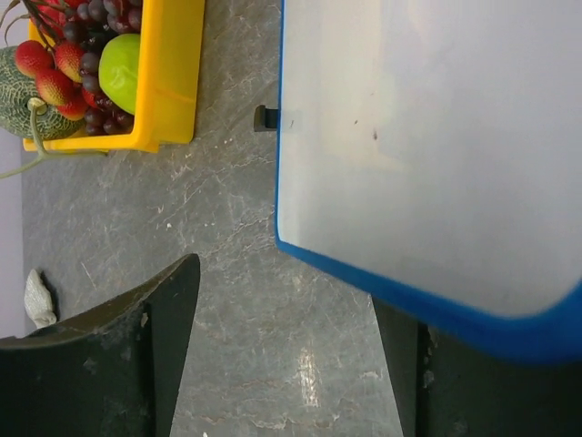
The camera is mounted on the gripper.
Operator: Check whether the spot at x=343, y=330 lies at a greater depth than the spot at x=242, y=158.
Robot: no
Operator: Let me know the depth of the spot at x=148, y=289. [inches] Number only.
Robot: 4.1
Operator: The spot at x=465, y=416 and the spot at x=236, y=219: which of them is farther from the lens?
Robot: spot at x=236, y=219
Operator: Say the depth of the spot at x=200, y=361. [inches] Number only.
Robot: 13.0
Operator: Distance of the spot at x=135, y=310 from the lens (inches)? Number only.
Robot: 3.5
